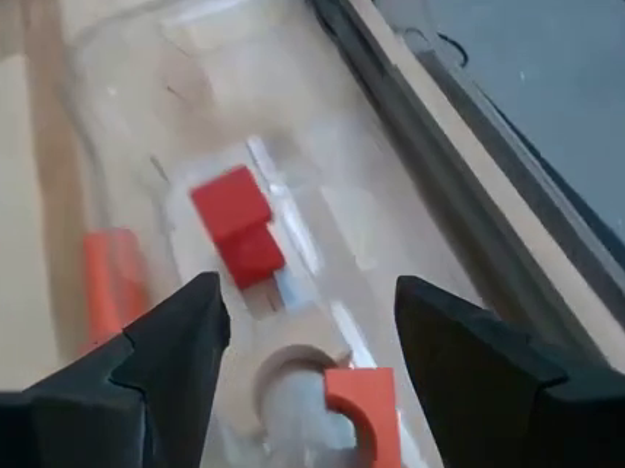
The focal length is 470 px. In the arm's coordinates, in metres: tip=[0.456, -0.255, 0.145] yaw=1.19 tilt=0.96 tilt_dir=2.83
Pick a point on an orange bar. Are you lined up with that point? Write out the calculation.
Orange bar: pixel (111, 283)
Spot straight below the gripper: (319, 396)
Error right in the image: about -0.102 m
Error up in the image: about 0.059 m
Image right, in the arm's axes = (cos(yaw), sin(yaw)) = (cos(1.19), sin(1.19)) = (0.372, 0.928)
Image up, in the arm's axes = (-sin(yaw), cos(yaw)) = (-0.928, 0.372)
Move = error right * image right + error up * image up = -0.102 * (0.372, 0.928) + 0.059 * (-0.928, 0.372) = (-0.093, -0.073) m
Goal = tip + move = (0.456, -0.255) + (-0.093, -0.073) = (0.363, -0.328) m
Length of the move = sqrt((-0.093)^2 + (-0.073)^2) = 0.118 m
Lined up (within 0.02 m)? 0.118 >= 0.02, so no
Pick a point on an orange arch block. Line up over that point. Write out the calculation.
Orange arch block: pixel (367, 403)
Spot straight below the gripper: (319, 396)
Error right in the image: about 0.018 m
Error up in the image: about -0.005 m
Image right, in the arm's axes = (cos(yaw), sin(yaw)) = (cos(1.19), sin(1.19)) = (0.372, 0.928)
Image up, in the arm's axes = (-sin(yaw), cos(yaw)) = (-0.928, 0.372)
Move = error right * image right + error up * image up = 0.018 * (0.372, 0.928) + (-0.005) * (-0.928, 0.372) = (0.011, 0.015) m
Goal = tip + move = (0.456, -0.255) + (0.011, 0.015) = (0.467, -0.240) m
Length of the move = sqrt(0.011^2 + 0.015^2) = 0.019 m
Lined up to begin with (within 0.02 m)? 0.019 < 0.02, so yes
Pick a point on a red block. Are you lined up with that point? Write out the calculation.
Red block: pixel (238, 225)
Spot straight below the gripper: (319, 396)
Error right in the image: about -0.032 m
Error up in the image: about 0.066 m
Image right, in the arm's axes = (cos(yaw), sin(yaw)) = (cos(1.19), sin(1.19)) = (0.372, 0.928)
Image up, in the arm's axes = (-sin(yaw), cos(yaw)) = (-0.928, 0.372)
Move = error right * image right + error up * image up = -0.032 * (0.372, 0.928) + 0.066 * (-0.928, 0.372) = (-0.073, -0.005) m
Goal = tip + move = (0.456, -0.255) + (-0.073, -0.005) = (0.383, -0.260) m
Length of the move = sqrt((-0.073)^2 + (-0.005)^2) = 0.073 m
Lined up (within 0.02 m)? 0.073 >= 0.02, so no
